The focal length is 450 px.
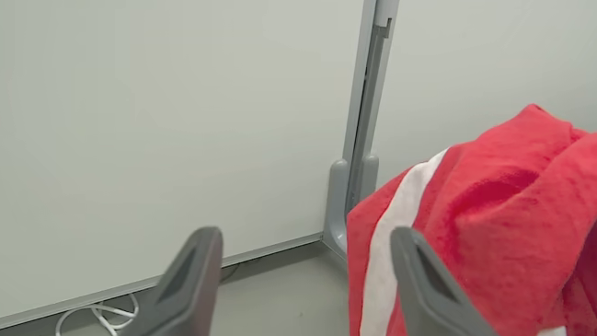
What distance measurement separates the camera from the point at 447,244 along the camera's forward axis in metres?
0.169

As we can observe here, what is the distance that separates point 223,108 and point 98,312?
420 mm

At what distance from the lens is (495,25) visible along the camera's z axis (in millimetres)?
926

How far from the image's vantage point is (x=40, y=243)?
65.2cm

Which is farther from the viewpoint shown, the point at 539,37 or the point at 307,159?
the point at 539,37

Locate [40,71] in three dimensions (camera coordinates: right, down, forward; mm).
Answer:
(-314, -118, 573)

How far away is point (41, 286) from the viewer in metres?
0.677

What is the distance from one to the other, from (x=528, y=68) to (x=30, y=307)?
109.6 cm

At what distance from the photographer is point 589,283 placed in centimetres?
17.6

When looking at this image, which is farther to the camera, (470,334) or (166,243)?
(166,243)

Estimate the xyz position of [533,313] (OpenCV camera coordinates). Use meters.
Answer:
(0.081, 0.050, 0.146)

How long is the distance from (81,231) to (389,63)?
592 millimetres

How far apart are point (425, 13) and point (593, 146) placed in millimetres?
732

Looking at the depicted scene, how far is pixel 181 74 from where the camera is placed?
66.1 centimetres

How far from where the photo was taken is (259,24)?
690 millimetres

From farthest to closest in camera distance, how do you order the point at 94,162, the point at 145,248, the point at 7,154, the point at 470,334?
the point at 145,248 > the point at 94,162 > the point at 7,154 > the point at 470,334

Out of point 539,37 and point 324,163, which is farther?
point 539,37

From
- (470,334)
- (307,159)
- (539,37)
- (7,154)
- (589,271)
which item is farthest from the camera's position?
(539,37)

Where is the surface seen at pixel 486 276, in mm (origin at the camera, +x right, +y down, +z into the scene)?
(68, 39, 157)

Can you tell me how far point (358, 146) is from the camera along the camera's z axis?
90.0 centimetres

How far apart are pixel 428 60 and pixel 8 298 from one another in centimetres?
81.9

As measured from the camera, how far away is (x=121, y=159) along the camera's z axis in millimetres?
664

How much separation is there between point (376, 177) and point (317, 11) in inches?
14.14
